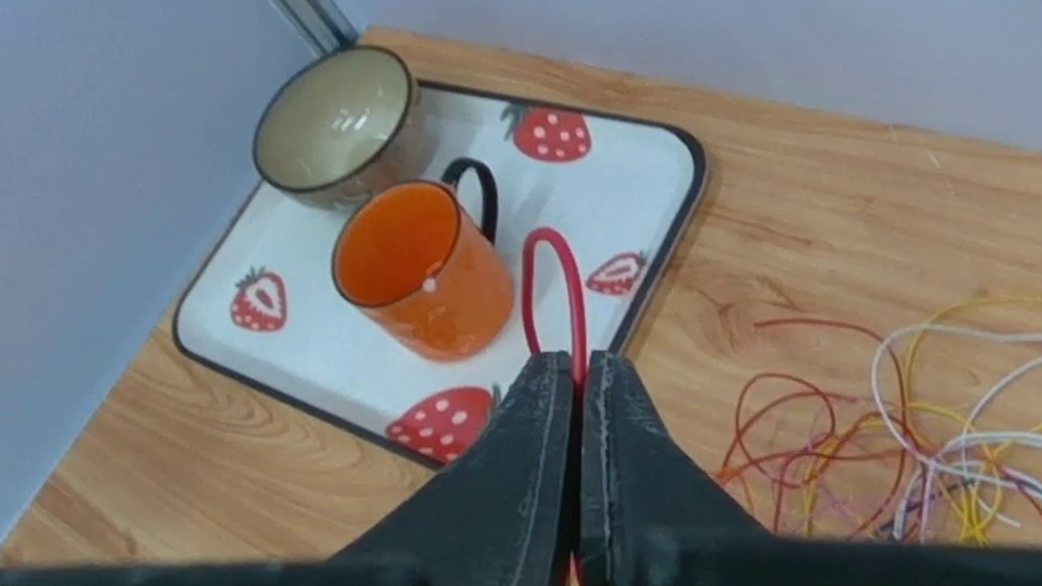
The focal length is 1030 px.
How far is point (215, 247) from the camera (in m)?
0.79
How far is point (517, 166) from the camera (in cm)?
73.1
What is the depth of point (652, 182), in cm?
67.6
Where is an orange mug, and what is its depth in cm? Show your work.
Location: (421, 276)
Endpoints: (407, 182), (434, 359)
Size in pixels = √((434 − 407)² + (359 − 182)²) = 179 px
True size ≈ 11.1 cm
Distance from the camera = focal length × true size ÷ size in pixels = 1030 × 11.1 ÷ 179 = 63.9 cm
